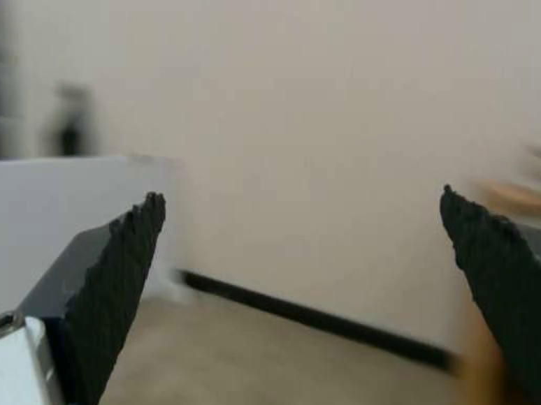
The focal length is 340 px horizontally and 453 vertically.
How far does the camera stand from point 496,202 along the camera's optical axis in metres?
0.58

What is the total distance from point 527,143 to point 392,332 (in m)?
0.54

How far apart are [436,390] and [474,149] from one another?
0.49 metres

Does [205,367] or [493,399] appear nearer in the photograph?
[493,399]

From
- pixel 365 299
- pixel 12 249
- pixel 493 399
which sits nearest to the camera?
pixel 493 399

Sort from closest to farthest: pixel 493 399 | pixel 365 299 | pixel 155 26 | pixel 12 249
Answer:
pixel 493 399 → pixel 12 249 → pixel 365 299 → pixel 155 26

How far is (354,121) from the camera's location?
1.02m

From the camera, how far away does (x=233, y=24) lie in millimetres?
1157

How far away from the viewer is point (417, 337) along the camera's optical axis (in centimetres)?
101.6

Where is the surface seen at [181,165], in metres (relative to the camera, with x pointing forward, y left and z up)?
(1.334, 0.344, 0.109)

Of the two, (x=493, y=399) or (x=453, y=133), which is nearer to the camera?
(x=493, y=399)

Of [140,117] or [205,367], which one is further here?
[140,117]

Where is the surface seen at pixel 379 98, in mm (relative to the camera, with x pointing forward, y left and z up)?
(976, -316, 224)

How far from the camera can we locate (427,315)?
1.00 metres

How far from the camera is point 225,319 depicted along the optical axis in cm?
117.4

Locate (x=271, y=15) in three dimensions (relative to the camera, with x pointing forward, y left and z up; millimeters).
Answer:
(1091, -5, 448)

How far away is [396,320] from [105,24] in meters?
1.41

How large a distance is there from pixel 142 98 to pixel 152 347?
0.75 meters

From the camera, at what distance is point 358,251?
1063 mm

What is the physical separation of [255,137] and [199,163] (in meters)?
0.25

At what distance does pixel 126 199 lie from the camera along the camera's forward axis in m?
1.18

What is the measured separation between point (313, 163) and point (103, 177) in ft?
2.20

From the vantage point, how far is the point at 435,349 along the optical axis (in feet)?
3.24
